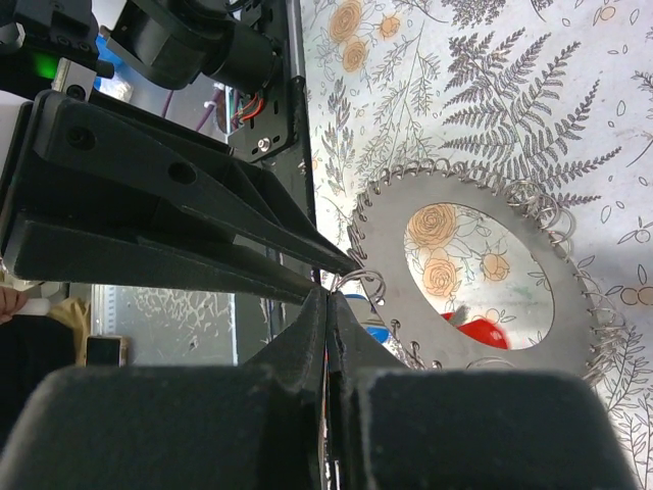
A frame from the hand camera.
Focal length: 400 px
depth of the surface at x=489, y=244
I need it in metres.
0.264 metres
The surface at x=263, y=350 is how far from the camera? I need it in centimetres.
8.8 centimetres
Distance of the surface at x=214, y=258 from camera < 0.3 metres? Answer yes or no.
yes
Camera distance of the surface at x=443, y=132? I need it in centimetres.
29.3 centimetres
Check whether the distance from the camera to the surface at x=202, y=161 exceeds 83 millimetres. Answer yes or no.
yes
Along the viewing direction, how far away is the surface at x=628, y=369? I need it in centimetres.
20.9 centimetres
